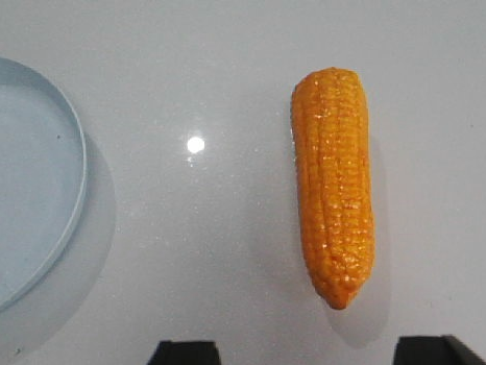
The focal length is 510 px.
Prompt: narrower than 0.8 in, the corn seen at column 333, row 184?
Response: no

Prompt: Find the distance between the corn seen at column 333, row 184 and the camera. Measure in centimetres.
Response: approx. 26.3 cm

